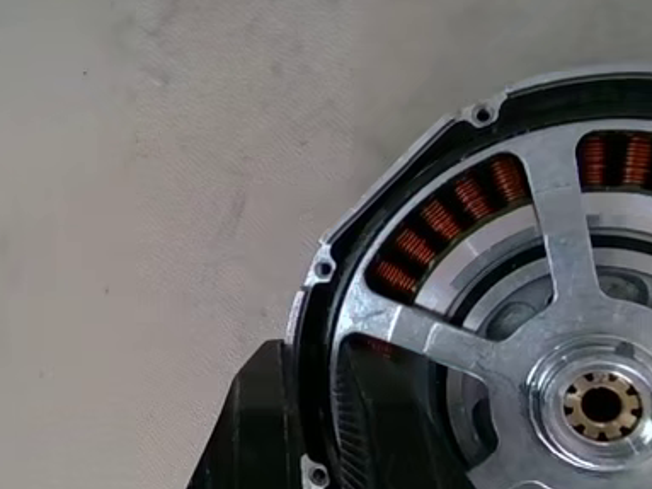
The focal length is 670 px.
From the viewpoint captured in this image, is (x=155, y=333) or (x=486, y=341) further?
(x=155, y=333)

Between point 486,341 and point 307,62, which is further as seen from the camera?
point 307,62

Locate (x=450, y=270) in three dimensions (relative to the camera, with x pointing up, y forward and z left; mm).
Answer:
(-4, 100, -18)

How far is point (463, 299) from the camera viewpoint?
0.100m

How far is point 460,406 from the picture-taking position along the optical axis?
10.0 cm

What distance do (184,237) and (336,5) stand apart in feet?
0.195

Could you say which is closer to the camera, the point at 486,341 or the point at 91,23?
the point at 486,341

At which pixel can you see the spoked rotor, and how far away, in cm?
(600, 402), 9.3 cm

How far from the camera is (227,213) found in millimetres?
148

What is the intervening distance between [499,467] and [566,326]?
0.070 ft

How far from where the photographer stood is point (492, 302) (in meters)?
0.099

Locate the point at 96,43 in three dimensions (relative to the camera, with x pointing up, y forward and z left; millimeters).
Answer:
(48, 156, 55)

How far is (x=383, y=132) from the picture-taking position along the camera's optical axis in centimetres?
14.0

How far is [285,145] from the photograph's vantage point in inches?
5.71

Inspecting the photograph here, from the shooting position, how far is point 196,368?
14.9cm

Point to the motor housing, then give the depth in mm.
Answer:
(450, 220), 100 mm

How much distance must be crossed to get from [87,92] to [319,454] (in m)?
0.105

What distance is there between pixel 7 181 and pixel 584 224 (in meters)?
0.134

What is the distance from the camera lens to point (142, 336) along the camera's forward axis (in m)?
0.152
